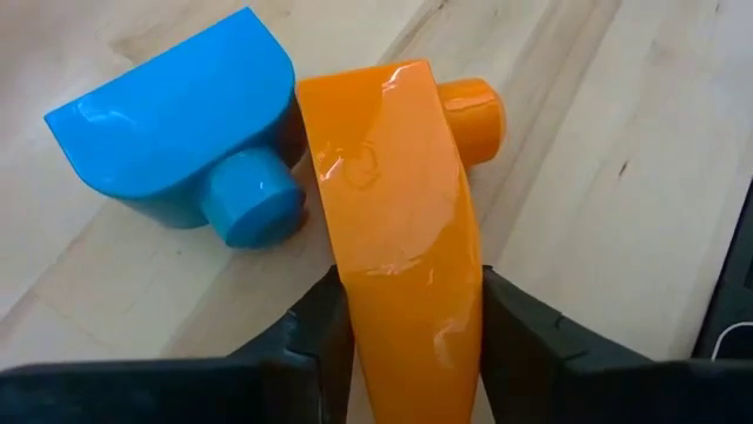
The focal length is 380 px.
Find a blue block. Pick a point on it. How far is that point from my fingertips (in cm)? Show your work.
Where the fingertips would meet: at (415, 282), depth ≈ 11.0 cm
Blue block: at (177, 137), depth ≈ 9.7 cm
Ahead = object depth − fingertip depth = 9.7 − 11.0 = -1.3 cm
Right of the fingertips ≈ -6.2 cm
Down from the fingertips ≈ -3.9 cm
Straight-line distance = √(ahead² + right² + down²) = √((-1.3)² + (-6.2)² + (-3.9)²) = 7.4 cm
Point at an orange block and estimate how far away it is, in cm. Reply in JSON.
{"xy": [382, 119], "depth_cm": 9.7}
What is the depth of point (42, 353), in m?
0.110
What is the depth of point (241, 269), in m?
0.119
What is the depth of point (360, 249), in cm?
8.9
